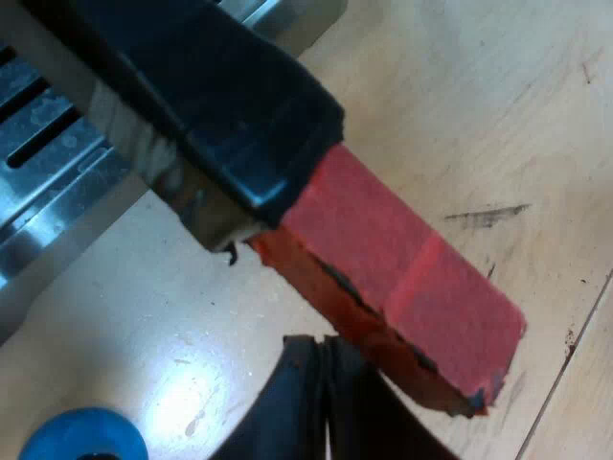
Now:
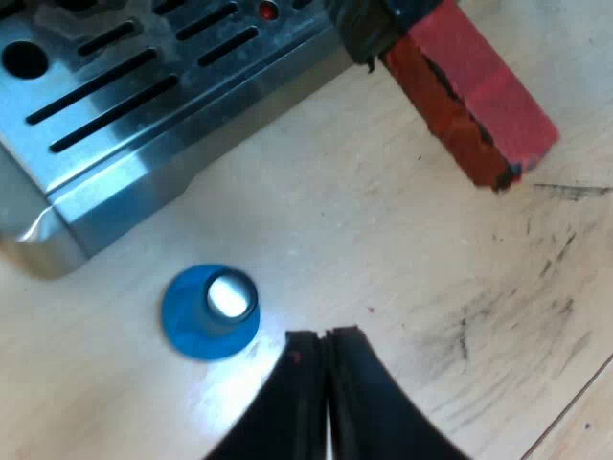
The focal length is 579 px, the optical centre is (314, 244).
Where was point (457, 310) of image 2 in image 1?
hidden
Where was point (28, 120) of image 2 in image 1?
out of view
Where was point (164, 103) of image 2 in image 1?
out of view
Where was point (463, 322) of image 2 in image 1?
hidden
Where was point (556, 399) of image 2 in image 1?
out of view
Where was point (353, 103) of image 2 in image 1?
hidden
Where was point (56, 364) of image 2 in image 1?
out of view
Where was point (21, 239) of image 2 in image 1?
out of view
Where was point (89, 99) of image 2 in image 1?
out of view
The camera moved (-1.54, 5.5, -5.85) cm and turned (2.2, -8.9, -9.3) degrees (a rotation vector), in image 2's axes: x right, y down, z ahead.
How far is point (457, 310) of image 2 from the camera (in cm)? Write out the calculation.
In image 1: hidden, so can't triangulate
Depth ≈ 35.2 cm
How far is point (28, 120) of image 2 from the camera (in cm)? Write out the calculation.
In image 1: out of view, so can't triangulate
Depth ≈ 24.8 cm
